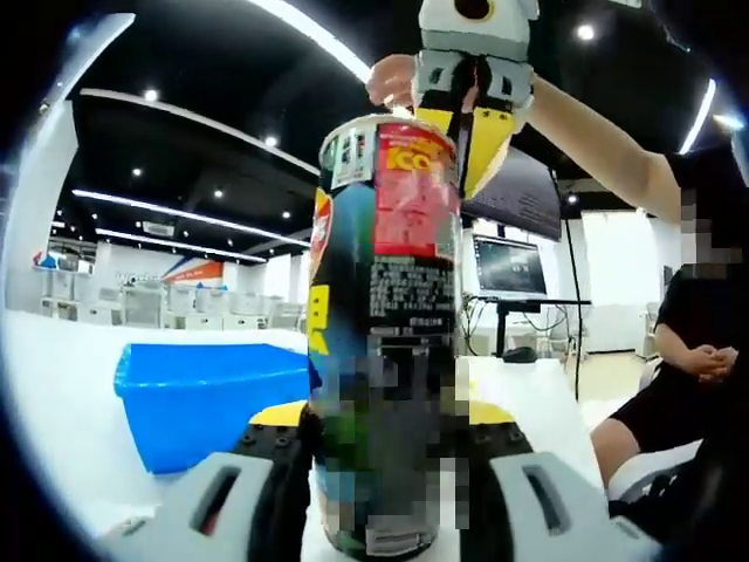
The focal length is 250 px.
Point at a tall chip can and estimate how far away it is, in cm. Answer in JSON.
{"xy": [383, 309], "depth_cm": 7.9}
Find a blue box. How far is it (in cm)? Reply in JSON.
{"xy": [191, 397], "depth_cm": 11.5}
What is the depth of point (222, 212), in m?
4.116
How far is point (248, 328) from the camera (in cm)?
226.6
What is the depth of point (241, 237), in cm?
537.2
